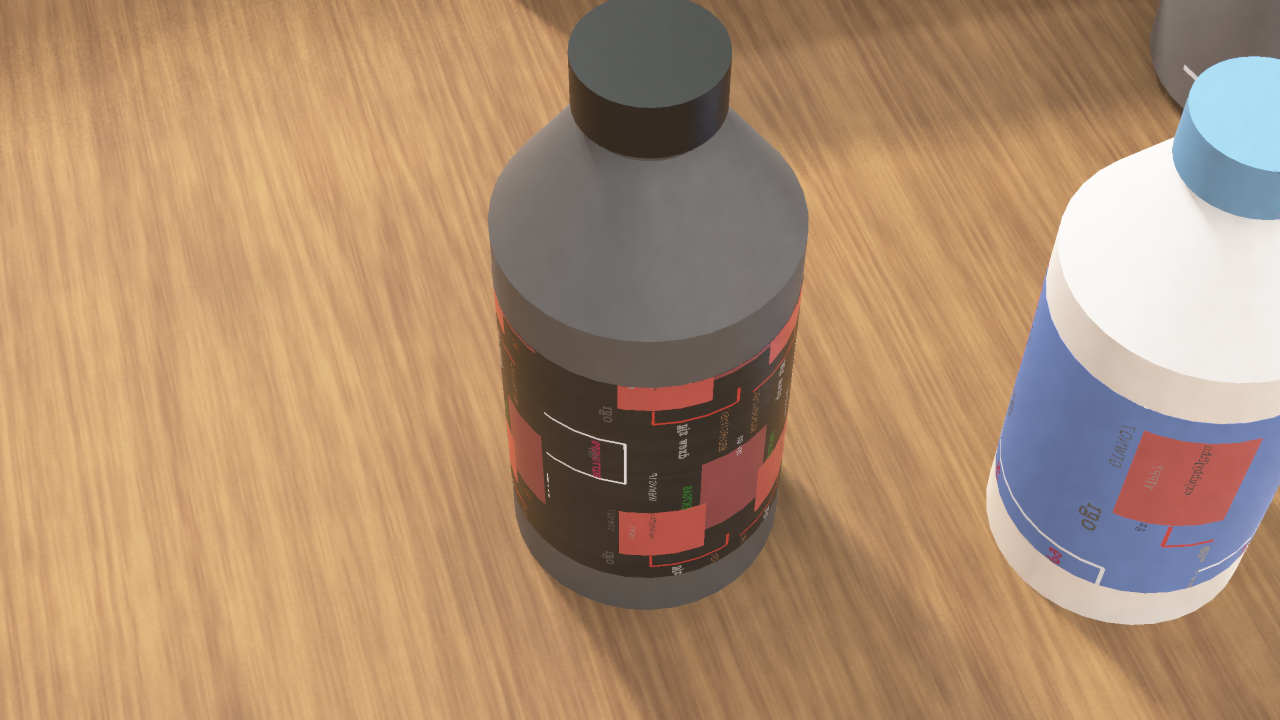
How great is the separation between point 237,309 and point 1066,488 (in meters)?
0.22

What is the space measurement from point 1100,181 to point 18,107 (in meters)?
0.32

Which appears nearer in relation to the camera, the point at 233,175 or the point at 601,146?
the point at 601,146

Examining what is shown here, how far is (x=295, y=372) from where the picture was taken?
47.5cm

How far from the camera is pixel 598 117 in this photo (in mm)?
331

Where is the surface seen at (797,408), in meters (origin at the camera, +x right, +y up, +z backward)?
(0.040, -0.012, -0.469)

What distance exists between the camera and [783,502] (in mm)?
451

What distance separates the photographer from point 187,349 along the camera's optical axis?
47.9 cm

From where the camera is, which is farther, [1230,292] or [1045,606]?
[1045,606]

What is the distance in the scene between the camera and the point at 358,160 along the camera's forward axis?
0.52 meters

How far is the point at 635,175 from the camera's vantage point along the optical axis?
13.37 inches

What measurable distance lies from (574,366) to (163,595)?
0.14 metres

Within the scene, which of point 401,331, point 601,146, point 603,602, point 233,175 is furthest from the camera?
point 233,175

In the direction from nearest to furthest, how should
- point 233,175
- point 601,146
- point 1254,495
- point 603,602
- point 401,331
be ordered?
point 601,146 → point 1254,495 → point 603,602 → point 401,331 → point 233,175

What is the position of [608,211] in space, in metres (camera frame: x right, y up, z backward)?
(-0.006, 0.028, -0.343)

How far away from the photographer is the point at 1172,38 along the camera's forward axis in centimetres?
52.0

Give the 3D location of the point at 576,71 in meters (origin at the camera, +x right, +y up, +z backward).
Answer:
(-0.011, 0.052, -0.330)

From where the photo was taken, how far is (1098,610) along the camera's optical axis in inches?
16.87

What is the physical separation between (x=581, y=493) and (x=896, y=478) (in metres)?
0.10

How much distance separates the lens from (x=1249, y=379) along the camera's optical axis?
35.4 cm

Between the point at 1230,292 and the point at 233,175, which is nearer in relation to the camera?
the point at 1230,292

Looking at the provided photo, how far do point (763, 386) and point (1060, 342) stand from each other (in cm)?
6.2

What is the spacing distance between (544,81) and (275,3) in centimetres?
9.0
